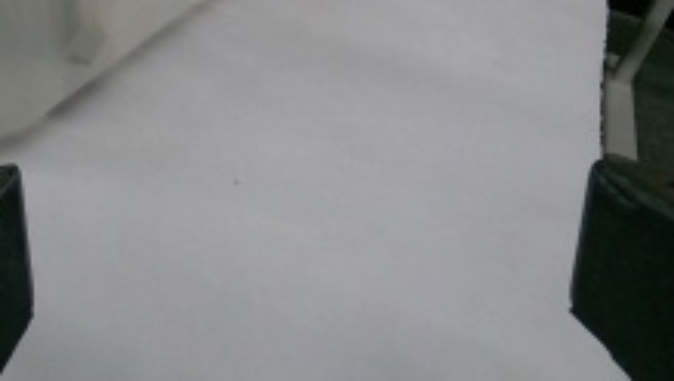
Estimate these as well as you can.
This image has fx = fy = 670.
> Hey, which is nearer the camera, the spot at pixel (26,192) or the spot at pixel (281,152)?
the spot at pixel (26,192)
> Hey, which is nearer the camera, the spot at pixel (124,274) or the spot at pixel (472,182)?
the spot at pixel (124,274)
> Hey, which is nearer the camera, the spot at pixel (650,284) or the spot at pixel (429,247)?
the spot at pixel (650,284)
